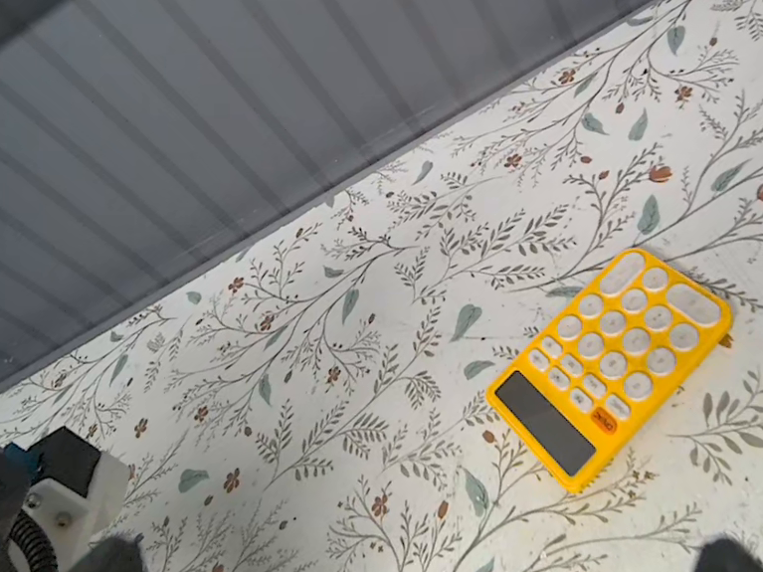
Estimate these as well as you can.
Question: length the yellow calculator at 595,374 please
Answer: 0.14 meters

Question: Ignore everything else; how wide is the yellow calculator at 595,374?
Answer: 0.08 meters

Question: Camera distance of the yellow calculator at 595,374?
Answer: 0.41 meters

